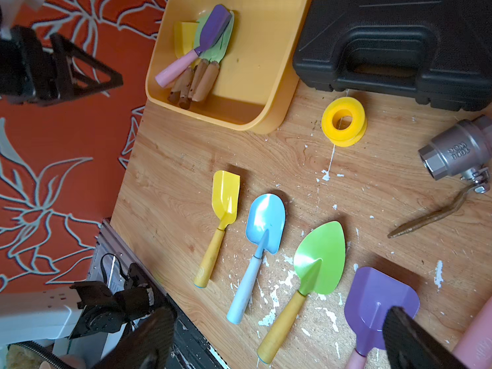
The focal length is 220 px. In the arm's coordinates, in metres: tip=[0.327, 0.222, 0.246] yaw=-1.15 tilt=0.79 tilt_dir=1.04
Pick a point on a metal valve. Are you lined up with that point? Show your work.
Metal valve: at (459, 151)
Going straight down, the gripper lands at: (369, 260)
Offset right in the image ≈ 0.098 m
Offset up in the image ≈ 0.109 m
Image right, in the arm's axes = (cos(yaw), sin(yaw)) = (cos(-1.15), sin(-1.15)) = (0.408, -0.913)
Image up, in the arm's axes = (-sin(yaw), cos(yaw)) = (0.913, 0.408)
Move = offset right · image right + offset up · image up = 0.098 · (0.408, -0.913) + 0.109 · (0.913, 0.408) = (0.140, -0.045) m
Target = tip + move = (0.327, 0.222) + (0.140, -0.045) = (0.467, 0.177) m
Distance to move = √(0.140² + (-0.045)²) = 0.147 m
Lined up (within 0.02 m)? 0.147 ≥ 0.02, so no
